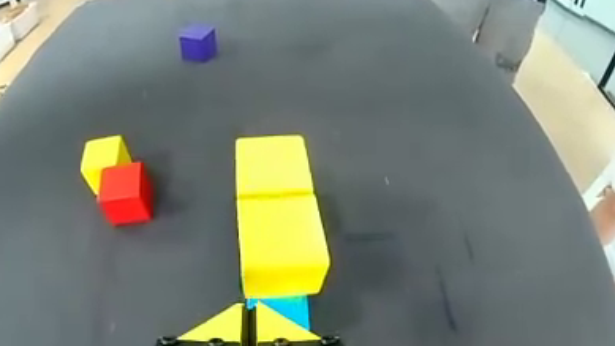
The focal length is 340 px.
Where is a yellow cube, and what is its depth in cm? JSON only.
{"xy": [280, 233], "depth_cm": 11.5}
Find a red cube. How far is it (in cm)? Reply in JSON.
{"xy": [127, 193], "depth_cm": 20.5}
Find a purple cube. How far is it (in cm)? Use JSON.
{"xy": [196, 38], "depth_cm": 32.8}
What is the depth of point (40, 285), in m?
0.191
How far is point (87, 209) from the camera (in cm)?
23.1
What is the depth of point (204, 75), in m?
0.331
